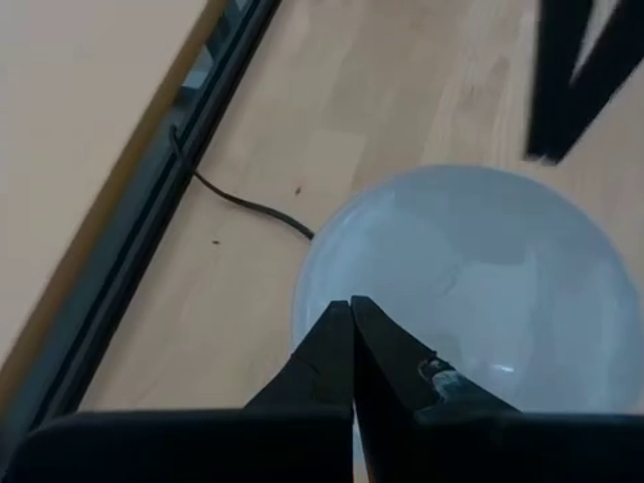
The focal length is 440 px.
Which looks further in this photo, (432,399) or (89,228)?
(89,228)

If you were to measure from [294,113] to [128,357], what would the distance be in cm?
24.0

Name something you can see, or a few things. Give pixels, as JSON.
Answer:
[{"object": "black cord", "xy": [242, 203]}, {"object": "pale round dome", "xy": [478, 290]}]

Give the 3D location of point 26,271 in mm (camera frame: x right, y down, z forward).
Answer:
(-255, 26, 365)

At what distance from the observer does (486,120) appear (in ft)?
1.129

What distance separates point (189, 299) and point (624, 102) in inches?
14.70

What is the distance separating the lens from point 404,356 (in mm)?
75

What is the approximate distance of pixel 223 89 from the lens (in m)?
0.381

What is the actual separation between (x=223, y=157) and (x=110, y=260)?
126 millimetres

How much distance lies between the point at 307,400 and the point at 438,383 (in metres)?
0.021

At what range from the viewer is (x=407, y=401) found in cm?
6.2

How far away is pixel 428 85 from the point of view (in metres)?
0.365

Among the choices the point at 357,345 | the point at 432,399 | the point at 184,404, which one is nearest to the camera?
the point at 432,399

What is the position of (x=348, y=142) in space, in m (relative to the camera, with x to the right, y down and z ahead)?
(0.021, -0.081, 0.357)

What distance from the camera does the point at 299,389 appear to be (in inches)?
2.48

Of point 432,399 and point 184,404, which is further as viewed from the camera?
point 184,404

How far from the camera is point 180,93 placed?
15.30 inches

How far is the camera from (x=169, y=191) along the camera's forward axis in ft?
1.166
